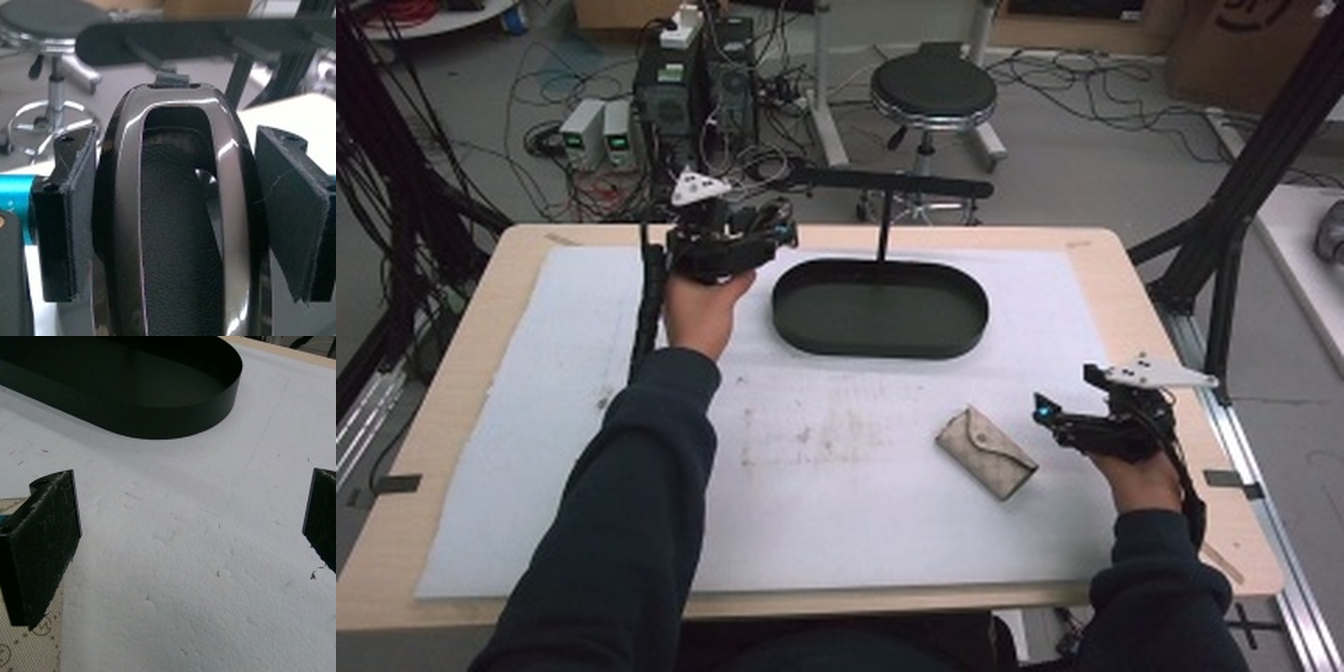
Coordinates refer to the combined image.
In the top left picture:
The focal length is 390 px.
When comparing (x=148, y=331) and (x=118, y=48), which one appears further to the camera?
(x=118, y=48)

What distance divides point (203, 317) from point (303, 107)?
580 millimetres

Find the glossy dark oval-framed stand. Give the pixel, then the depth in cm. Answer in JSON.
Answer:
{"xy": [175, 237], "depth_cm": 9.6}

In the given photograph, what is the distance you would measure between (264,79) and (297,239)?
2.219 metres

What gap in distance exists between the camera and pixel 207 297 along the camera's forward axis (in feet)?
0.296

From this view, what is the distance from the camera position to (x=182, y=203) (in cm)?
10.1

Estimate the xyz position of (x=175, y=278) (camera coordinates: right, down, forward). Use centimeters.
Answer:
(0.1, 2.6, 9.1)

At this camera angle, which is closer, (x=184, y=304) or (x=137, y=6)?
(x=184, y=304)

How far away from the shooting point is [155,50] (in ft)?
0.670

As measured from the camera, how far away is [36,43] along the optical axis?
913 millimetres

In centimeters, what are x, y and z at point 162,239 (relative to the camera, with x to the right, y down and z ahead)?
(-0.1, 1.7, 9.5)

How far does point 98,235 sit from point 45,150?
1.283 m

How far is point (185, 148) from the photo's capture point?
11.4 centimetres

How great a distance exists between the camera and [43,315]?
0.266m

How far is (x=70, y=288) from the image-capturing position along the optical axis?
82 millimetres

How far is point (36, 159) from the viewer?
1278mm

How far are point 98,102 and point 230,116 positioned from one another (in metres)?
1.609

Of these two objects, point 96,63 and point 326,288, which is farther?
point 96,63
